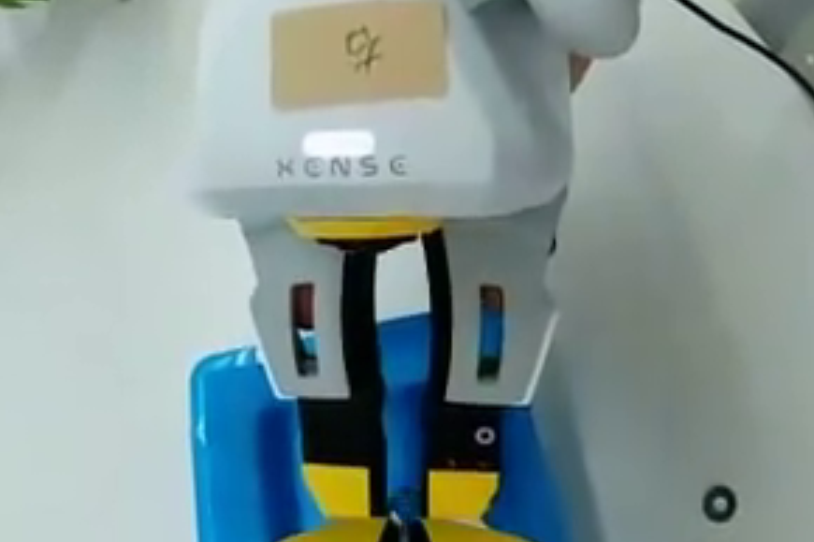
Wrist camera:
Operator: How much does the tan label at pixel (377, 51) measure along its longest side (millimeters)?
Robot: 26
